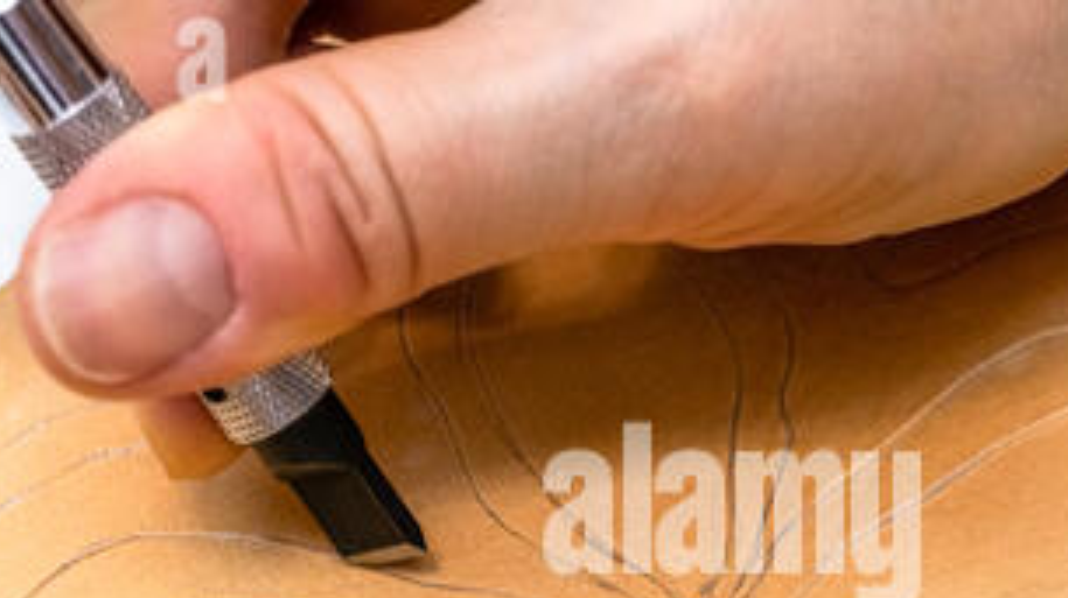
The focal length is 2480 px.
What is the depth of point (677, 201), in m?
0.216
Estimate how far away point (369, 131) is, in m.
0.198
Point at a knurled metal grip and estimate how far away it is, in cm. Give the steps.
Pixel: (225, 403)
Edge pixels: (68, 113), (288, 424)
Apparent span = sqrt((288 - 68)**2 + (424 - 113)**2) = 381 px
Actual span ~ 3.3 cm
Depth = focal length * actual span / apparent span = 2480 * 3.3 / 381 = 21.5 cm
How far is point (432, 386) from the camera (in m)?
0.234
